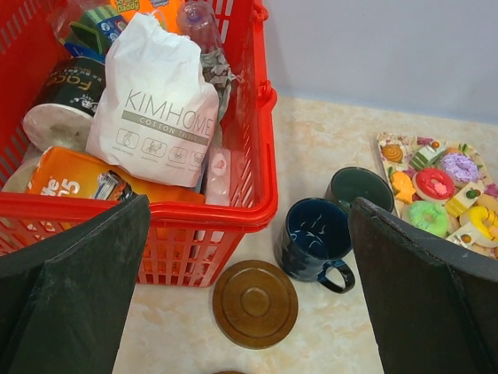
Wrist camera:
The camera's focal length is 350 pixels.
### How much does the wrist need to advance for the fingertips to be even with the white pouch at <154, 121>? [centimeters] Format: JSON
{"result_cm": 16.9}

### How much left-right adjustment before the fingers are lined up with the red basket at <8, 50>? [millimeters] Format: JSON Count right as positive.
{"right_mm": -286}

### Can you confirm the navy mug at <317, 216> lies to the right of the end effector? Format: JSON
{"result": true}

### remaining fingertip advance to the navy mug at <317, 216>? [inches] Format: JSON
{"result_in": 6.6}

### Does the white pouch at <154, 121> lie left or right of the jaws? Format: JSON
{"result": "left"}

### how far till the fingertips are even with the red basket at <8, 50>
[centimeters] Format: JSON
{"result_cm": 28.0}

